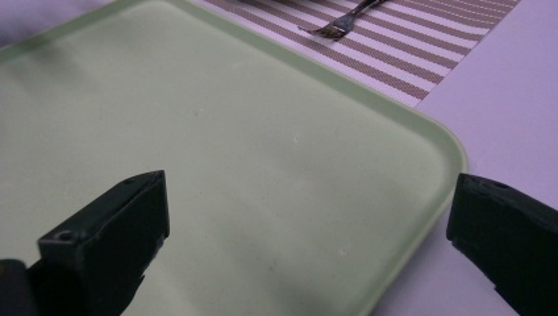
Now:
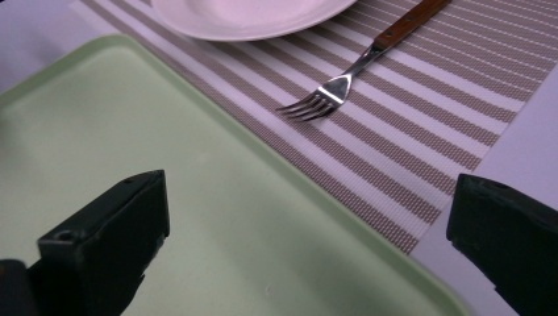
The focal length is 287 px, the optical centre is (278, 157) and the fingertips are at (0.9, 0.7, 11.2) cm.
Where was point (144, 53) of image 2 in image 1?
[179, 3]
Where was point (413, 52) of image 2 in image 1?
[403, 3]
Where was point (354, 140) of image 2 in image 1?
[358, 53]
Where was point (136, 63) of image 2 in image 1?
[172, 12]
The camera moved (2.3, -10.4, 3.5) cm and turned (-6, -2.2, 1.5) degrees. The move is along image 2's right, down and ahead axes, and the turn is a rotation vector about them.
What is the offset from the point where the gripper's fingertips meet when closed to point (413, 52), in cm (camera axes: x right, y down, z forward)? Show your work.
In image 1: (403, 3)
Lens distortion: small
Corrected for the turn = (403, 3) rotated by (6, 2.2, -1.5) degrees = (420, -45)
Parallax in y = -45 - 52 = -97 px
Pixels from centre = -45 - 157 = -202 px
Depth = (focal length · move down - pixels from centre · move ahead) / parallax = (287 · (-10.4) - (-202) · 3.5) / (-97) = (-2984.8 - (-707)) / (-97) = -2277.8 / (-97) = 23.5 cm
Right of the camera ≈ 11.1 cm
Down from the camera ≈ -8.7 cm
From the fingertips = (right, down, depth) - fingertips = (11.1, -8.7, 23.5) - (0.9, 0.7, 11.2) = (10.2, -9.4, 12.3) cm
Is that point where the fingertips would close? no
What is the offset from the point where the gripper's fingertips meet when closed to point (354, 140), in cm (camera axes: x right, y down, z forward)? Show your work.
In image 1: (358, 53)
Lens distortion: small
Corrected for the turn = (358, 53) rotated by (6, 2.2, -1.5) degrees = (371, 14)
Parallax in y = 14 - 140 = -126 px
Pixels from centre = 14 - 157 = -143 px
Depth = (focal length · move down - pixels from centre · move ahead) / parallax = (287 · (-10.4) - (-143) · 3.5) / (-126) = (-2984.8 - (-500.5)) / (-126) = -2484.3 / (-126) = 19.7 cm
Right of the camera = (x - centre x) · depth / focal length = (354 - 278) · 19.7 / 287 = 5.2 cm
Down from the camera = (y - centre y) · depth / focal length = (140 - 157) · 19.7 / 287 = -1.2 cm
From the fingertips = (right, down, depth) - fingertips = (5.2, -1.2, 19.7) - (0.9, 0.7, 11.2) = (4.3, -1.9, 8.5) cm
Is that point where the fingertips would close? no
